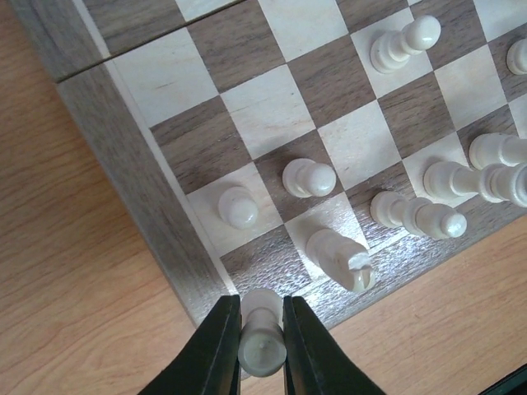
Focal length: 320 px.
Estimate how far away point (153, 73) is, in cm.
12.3
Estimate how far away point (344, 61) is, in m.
0.136
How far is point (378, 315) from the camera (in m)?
0.178
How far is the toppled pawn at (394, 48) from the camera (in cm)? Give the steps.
True size ≈ 2.8 cm
Edges: (372, 64), (436, 20)
Size in the image = √((436 − 372)² + (64 − 20)²) = 78 px
Distance = focal length × true size / size in the image = 320 × 2.8 / 78 = 11.5 cm
